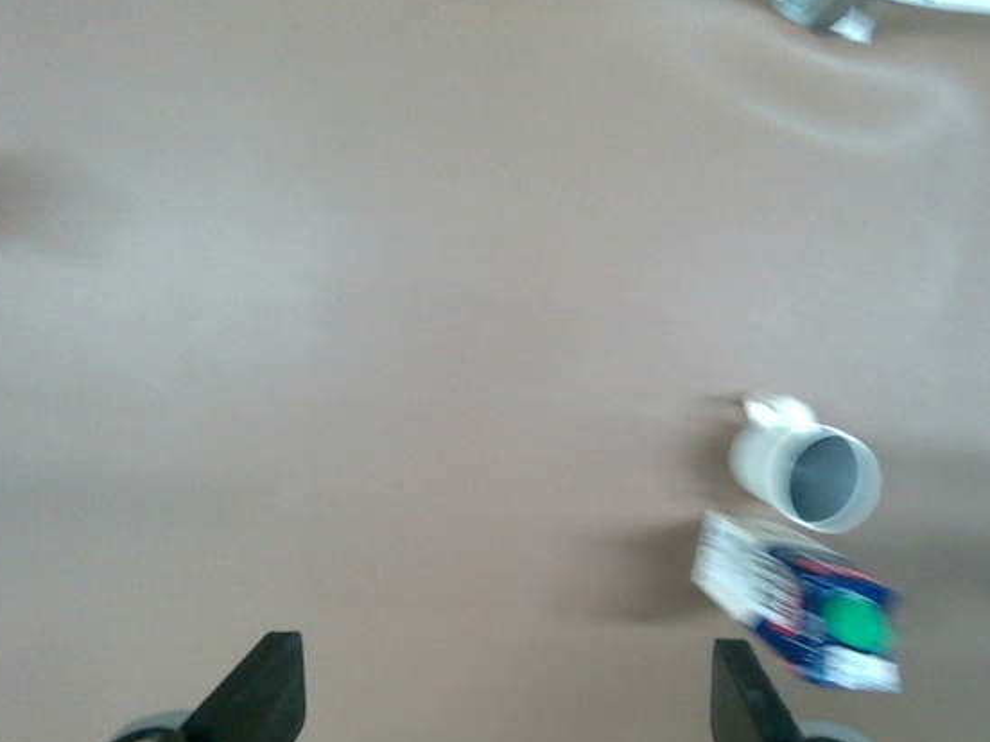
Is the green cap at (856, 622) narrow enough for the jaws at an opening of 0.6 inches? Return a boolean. false
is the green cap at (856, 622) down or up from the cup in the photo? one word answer down
